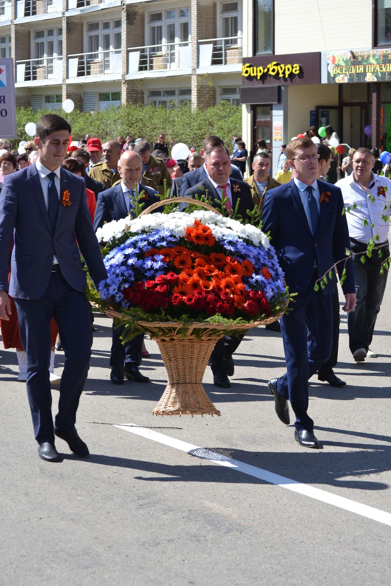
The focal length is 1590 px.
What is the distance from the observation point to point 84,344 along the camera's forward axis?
10.2m

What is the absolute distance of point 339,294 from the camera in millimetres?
24398

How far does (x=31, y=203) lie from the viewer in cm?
1006

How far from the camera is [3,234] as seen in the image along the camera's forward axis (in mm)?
9961

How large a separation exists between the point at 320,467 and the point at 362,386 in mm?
4412

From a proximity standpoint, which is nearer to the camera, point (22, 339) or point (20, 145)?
point (22, 339)

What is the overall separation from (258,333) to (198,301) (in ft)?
32.7

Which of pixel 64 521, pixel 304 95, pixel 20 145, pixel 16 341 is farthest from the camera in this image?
pixel 304 95

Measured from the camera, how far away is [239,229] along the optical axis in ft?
35.3

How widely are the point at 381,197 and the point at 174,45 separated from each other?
208 feet

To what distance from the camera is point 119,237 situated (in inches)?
428

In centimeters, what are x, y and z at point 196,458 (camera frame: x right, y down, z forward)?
(1, 111, 1060)

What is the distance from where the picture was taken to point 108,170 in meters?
20.8

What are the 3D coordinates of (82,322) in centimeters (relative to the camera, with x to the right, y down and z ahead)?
(-74, 19, 1029)

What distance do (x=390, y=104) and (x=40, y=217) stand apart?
45114 millimetres

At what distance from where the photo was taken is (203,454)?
10.7m

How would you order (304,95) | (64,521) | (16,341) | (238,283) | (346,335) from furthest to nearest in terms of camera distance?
(304,95)
(346,335)
(16,341)
(238,283)
(64,521)

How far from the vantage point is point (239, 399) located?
13.7 m

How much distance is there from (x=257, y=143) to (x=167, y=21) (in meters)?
40.8

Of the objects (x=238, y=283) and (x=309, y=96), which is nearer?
(x=238, y=283)

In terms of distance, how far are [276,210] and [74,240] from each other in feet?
5.43

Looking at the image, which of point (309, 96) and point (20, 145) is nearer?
point (20, 145)

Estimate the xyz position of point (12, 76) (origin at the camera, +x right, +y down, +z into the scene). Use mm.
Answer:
(-3057, -3609, 26451)
